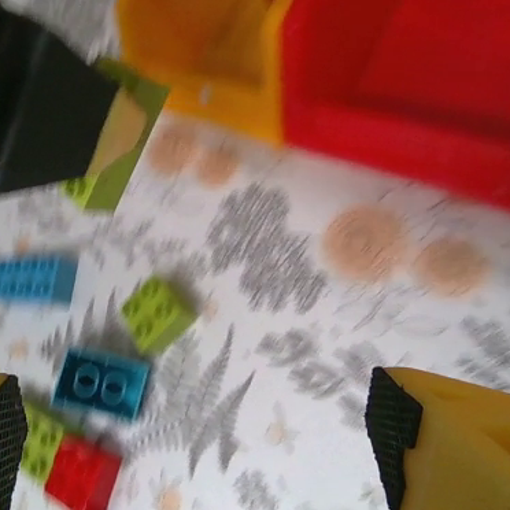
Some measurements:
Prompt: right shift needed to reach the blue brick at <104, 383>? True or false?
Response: false

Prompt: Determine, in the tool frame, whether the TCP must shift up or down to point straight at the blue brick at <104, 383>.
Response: down

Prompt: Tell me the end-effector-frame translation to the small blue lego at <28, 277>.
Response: 109 millimeters to the left, 135 millimeters down, 236 millimeters forward

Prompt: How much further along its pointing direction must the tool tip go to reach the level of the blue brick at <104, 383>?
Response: around 156 millimeters

